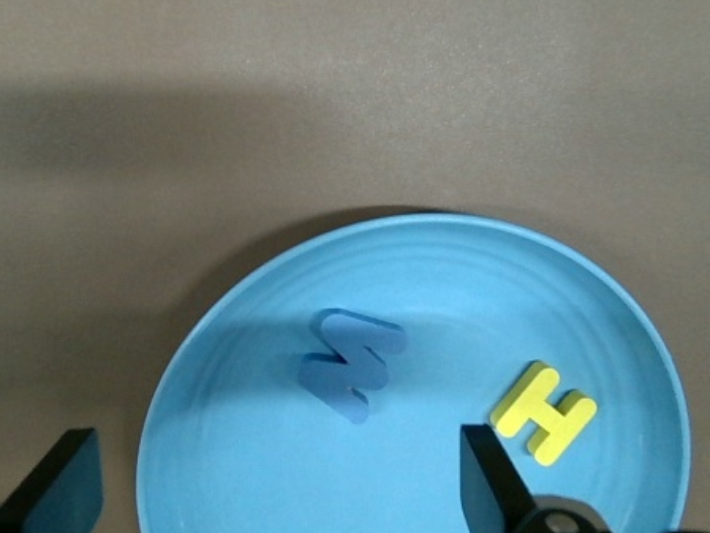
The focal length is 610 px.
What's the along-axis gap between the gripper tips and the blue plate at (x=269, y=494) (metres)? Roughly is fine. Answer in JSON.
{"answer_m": 0.06}

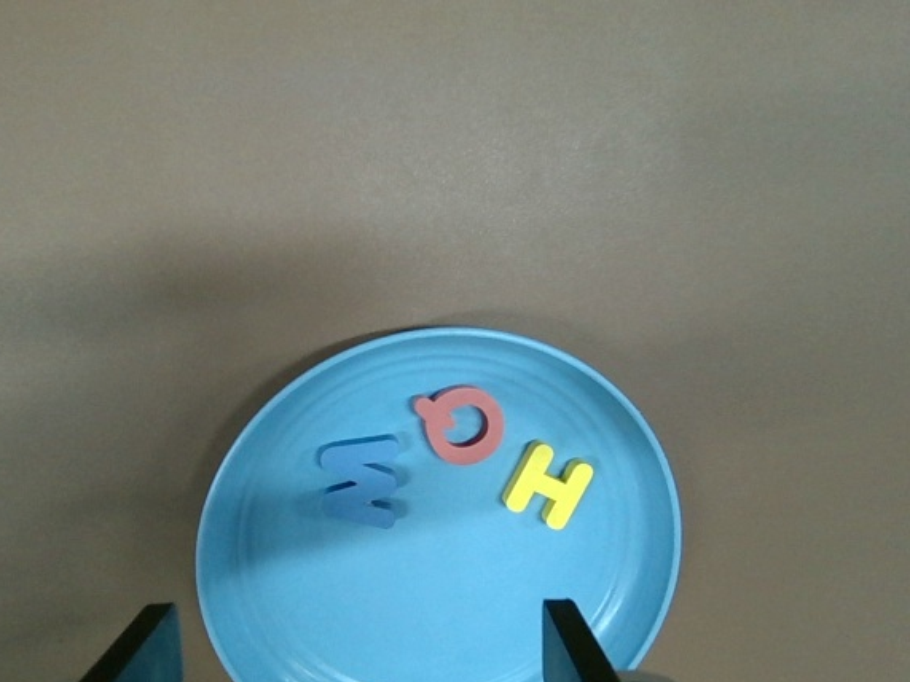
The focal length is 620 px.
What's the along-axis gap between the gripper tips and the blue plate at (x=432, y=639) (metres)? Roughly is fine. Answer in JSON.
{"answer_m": 0.10}

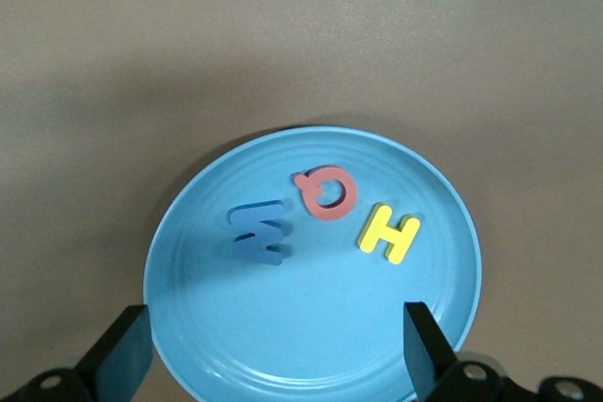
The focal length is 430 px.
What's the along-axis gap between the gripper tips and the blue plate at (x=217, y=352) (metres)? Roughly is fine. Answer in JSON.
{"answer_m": 0.09}

